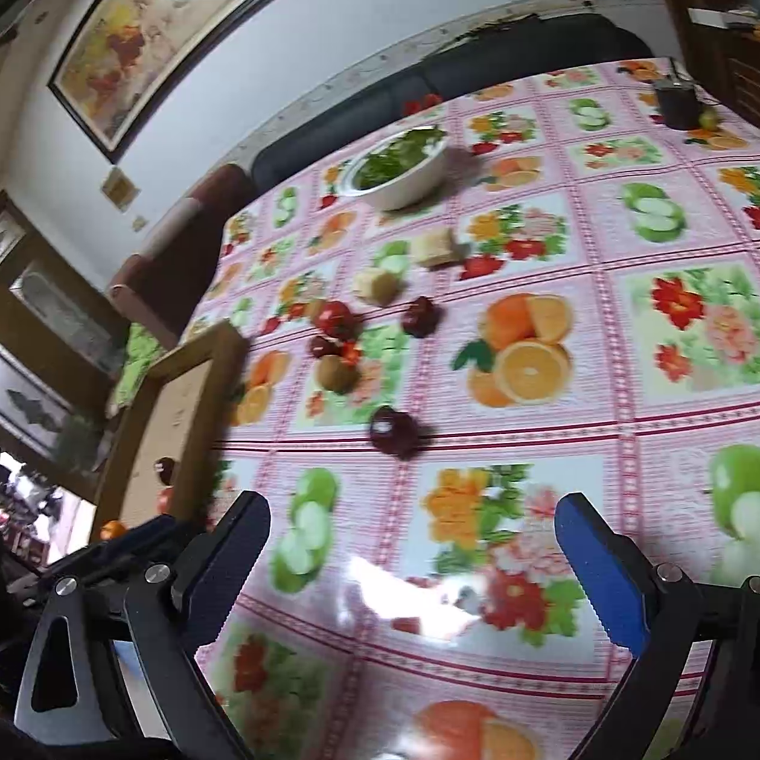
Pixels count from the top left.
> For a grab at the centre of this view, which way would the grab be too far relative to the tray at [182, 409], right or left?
Right.
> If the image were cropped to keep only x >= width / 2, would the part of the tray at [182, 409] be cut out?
Yes.
